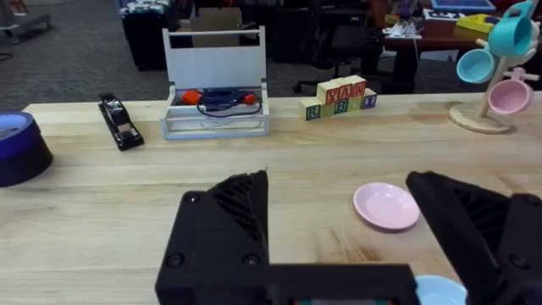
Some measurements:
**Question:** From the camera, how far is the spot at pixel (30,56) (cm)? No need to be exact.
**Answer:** 353 centimetres

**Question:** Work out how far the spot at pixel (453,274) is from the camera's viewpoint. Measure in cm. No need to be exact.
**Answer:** 32 centimetres

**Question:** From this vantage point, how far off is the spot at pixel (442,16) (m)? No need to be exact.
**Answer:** 1.60 metres

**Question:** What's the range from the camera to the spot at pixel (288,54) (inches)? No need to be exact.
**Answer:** 126 inches

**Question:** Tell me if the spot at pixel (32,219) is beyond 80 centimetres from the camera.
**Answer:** No

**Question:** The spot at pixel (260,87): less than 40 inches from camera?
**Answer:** Yes

